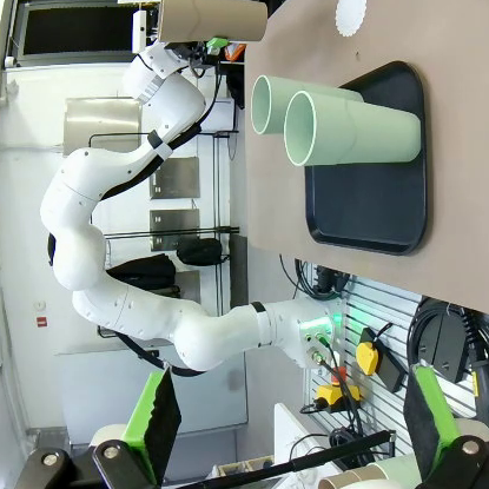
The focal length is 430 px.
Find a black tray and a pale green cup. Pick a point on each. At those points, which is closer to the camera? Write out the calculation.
Black tray: at (369, 205), depth ≈ 63.7 cm
Pale green cup: at (330, 130), depth ≈ 44.4 cm
Compare the depths: 44.4 < 63.7
Answer: pale green cup
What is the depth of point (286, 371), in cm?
345.6
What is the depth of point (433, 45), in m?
0.463
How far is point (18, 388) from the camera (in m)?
3.952
